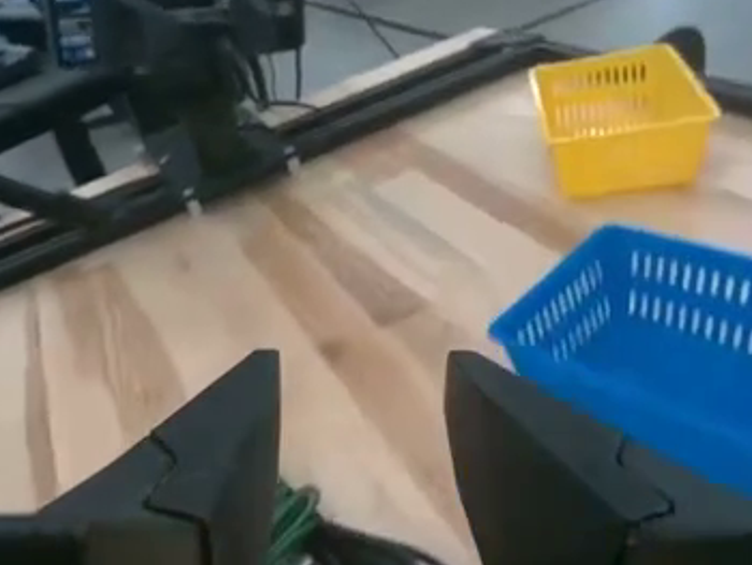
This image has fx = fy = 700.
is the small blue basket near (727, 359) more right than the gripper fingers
yes
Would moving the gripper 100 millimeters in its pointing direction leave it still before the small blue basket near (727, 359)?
yes
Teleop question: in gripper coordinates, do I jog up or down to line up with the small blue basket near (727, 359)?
down
